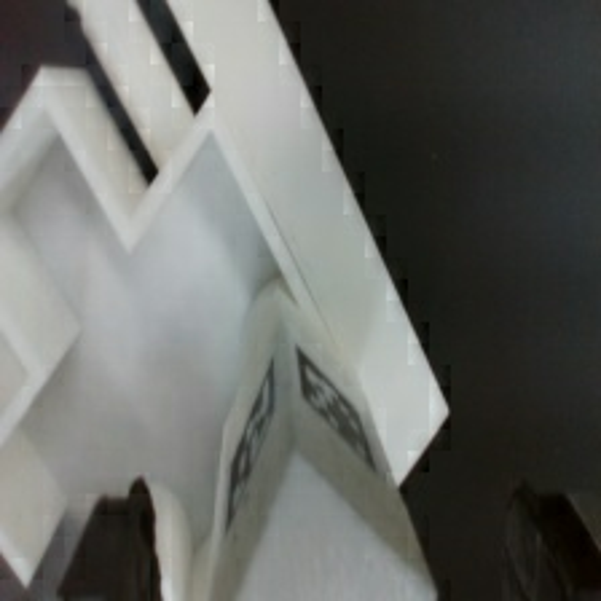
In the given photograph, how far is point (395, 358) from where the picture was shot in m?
0.137

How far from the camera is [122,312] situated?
0.152 m

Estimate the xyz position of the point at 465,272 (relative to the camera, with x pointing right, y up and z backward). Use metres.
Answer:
(0.062, 0.005, -0.164)

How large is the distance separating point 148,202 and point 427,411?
0.096 metres

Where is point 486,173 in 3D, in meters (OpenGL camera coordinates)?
(0.068, 0.026, -0.159)

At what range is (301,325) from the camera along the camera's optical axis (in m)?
0.125

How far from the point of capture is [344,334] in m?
0.134

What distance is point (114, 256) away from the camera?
14.8 cm

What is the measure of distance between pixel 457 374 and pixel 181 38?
12.5 cm

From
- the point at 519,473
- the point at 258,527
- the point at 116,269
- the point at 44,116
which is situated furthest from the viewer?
the point at 519,473

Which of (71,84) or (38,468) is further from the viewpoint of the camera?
(38,468)

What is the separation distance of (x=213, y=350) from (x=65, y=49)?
7.4cm

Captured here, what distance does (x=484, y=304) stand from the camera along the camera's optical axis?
0.548ft

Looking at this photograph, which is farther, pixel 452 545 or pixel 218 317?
pixel 452 545

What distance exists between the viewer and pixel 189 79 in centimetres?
14.2

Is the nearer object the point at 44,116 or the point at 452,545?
the point at 44,116

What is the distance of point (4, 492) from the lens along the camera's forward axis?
0.450 feet

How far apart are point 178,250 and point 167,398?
3.2 centimetres

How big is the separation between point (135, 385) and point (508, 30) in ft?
0.502

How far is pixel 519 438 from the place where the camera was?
7.00 inches

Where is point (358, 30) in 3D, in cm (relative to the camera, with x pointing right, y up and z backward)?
(1.8, 5.2, -14.7)

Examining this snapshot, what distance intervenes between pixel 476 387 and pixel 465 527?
36mm

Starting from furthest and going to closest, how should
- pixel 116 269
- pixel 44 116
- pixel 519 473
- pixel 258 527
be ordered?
pixel 519 473 > pixel 116 269 > pixel 44 116 > pixel 258 527
